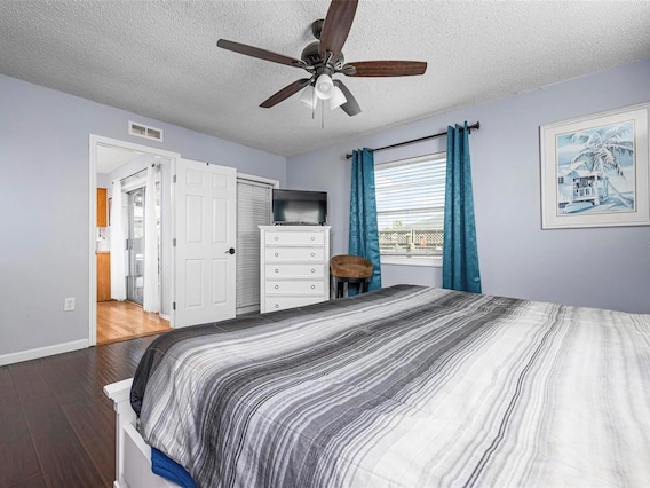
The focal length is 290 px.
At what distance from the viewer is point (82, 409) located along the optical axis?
6.02ft

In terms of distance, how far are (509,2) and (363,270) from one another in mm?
2622

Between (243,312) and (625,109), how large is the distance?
480 centimetres

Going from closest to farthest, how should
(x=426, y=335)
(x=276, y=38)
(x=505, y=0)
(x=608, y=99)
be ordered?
(x=426, y=335) < (x=505, y=0) < (x=276, y=38) < (x=608, y=99)

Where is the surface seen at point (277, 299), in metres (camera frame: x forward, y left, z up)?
(3.78, 0.62, -0.72)

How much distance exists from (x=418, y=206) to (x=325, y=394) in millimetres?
3196

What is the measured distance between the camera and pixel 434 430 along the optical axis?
55cm

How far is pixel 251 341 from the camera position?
1028mm

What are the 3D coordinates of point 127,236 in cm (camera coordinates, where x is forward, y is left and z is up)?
(544, 370, 14)

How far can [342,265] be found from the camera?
376 centimetres

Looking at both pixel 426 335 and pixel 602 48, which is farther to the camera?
pixel 602 48

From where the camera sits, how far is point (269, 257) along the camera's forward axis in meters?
3.84

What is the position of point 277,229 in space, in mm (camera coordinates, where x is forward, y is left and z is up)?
(3864, 632, 191)

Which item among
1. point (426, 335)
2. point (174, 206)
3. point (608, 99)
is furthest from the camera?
point (174, 206)

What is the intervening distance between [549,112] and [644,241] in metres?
1.33

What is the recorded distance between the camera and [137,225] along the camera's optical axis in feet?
17.1

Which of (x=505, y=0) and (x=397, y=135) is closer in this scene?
(x=505, y=0)

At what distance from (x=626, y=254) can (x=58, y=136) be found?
5.17 metres

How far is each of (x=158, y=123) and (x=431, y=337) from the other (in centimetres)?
382

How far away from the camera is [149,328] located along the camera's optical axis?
3642 mm

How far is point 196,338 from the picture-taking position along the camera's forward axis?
1048 millimetres

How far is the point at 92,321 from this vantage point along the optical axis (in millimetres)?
2970

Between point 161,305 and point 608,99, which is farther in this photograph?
point 161,305
